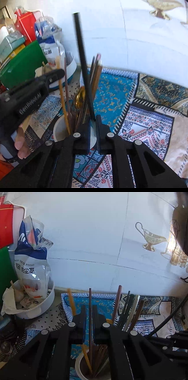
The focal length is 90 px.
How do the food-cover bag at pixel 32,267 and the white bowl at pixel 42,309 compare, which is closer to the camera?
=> The food-cover bag
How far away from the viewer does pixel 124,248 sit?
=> 24.4 centimetres
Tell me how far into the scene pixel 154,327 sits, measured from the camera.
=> 28.5 centimetres
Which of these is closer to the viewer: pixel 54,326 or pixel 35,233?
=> Pixel 35,233
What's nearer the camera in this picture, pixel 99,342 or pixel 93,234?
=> Pixel 99,342
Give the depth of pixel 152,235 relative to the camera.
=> 20.4 centimetres
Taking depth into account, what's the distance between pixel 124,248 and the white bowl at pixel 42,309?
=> 30.3 centimetres
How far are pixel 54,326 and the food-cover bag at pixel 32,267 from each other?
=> 19.5 centimetres
